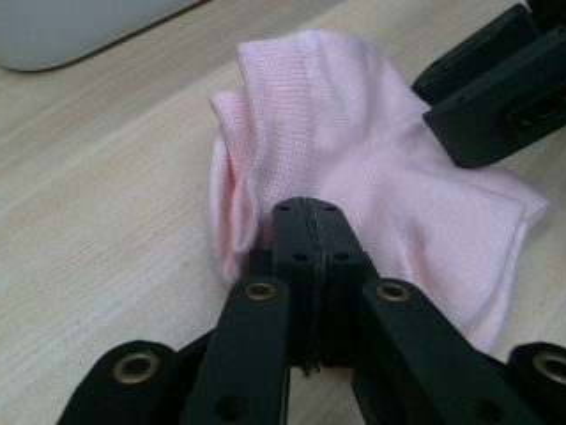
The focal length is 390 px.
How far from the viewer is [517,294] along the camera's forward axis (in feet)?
0.378

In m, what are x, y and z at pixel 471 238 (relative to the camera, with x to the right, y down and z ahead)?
(0.044, 0.006, 0.091)

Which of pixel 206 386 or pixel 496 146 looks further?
pixel 496 146

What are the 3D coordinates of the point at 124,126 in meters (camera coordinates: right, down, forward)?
(-0.061, -0.033, 0.146)

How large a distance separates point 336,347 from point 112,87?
5.47 inches

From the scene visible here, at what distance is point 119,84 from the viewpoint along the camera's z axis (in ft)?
0.517

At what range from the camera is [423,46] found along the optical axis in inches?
6.79

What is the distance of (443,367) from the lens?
0.173 ft

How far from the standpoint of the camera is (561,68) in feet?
0.331

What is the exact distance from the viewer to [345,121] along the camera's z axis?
0.103 m

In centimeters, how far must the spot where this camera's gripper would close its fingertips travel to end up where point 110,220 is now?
6.4

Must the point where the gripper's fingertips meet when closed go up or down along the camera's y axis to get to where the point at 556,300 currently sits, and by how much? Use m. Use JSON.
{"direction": "down", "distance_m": 0.018}

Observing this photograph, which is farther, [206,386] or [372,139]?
[372,139]

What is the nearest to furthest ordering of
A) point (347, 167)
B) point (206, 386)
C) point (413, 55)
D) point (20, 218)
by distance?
1. point (206, 386)
2. point (347, 167)
3. point (20, 218)
4. point (413, 55)

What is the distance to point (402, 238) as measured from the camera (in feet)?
0.311

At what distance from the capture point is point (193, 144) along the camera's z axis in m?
0.142

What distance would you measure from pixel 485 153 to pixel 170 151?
105 mm

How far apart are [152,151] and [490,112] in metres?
0.111

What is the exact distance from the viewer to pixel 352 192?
102 mm

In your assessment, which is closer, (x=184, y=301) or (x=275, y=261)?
(x=275, y=261)

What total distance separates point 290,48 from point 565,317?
0.353 feet

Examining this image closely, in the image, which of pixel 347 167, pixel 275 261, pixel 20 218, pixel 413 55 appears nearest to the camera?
pixel 275 261

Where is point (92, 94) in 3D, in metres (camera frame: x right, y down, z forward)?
(-0.078, -0.048, 0.154)

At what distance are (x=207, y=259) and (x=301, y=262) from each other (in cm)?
5.5

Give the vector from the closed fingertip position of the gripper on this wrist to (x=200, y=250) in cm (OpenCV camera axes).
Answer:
(-3.2, 0.4, 0.7)

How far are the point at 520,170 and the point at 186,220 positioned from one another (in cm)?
11.8

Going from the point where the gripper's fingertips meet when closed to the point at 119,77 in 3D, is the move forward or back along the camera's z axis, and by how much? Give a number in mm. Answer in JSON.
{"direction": "forward", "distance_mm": 46}
